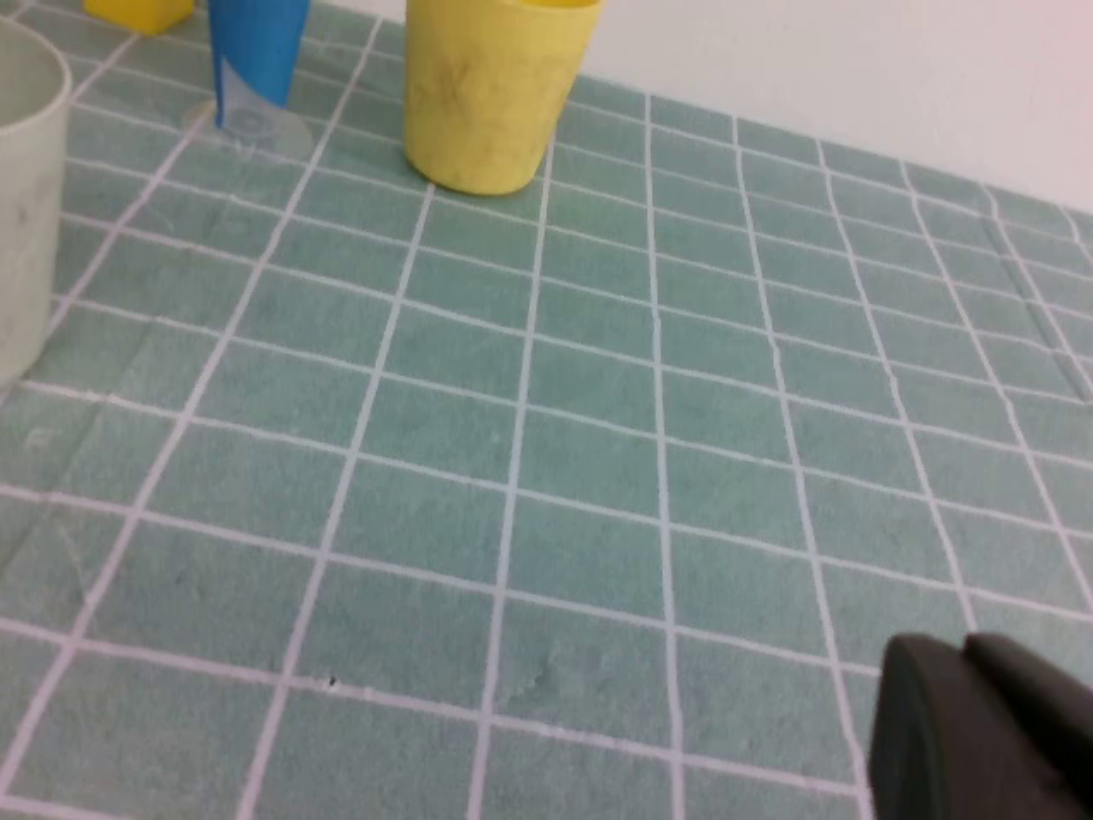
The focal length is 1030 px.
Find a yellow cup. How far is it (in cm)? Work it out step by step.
Location: (490, 64)
Endpoints: (405, 97), (566, 97)
Apparent size = 566 − 405 = 161 px
True size ≈ 6.7 cm
Depth = focal length × true size / apparent size = 1030 × 6.7 / 161 = 42.9 cm
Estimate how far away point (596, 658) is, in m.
0.279
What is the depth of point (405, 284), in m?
0.387
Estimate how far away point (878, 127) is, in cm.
59.9
